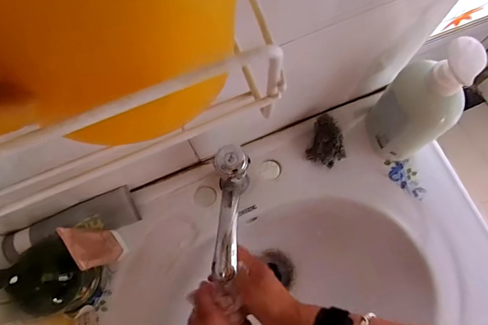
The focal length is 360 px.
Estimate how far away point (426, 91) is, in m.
0.425
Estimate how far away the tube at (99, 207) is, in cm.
49.8
